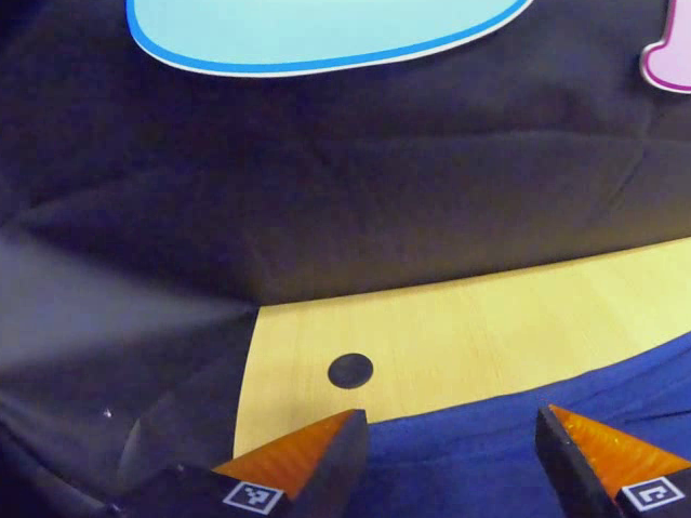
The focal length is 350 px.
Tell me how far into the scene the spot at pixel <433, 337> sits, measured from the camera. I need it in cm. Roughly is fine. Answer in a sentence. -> The range from the camera to the spot at pixel <433, 337> is 40 cm.
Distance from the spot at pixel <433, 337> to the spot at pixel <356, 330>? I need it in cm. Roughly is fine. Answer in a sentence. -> The vector from the spot at pixel <356, 330> to the spot at pixel <433, 337> has a length of 10 cm.
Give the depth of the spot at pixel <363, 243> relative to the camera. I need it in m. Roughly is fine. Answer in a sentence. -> Seen from the camera, the spot at pixel <363, 243> lies at a depth of 0.37 m.
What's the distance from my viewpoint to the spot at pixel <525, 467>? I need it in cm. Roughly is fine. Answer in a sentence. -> Seen from the camera, the spot at pixel <525, 467> lies at a depth of 23 cm.
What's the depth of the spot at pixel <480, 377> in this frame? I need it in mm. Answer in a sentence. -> The z-distance from the camera to the spot at pixel <480, 377> is 335 mm.
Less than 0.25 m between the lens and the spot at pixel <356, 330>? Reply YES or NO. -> NO
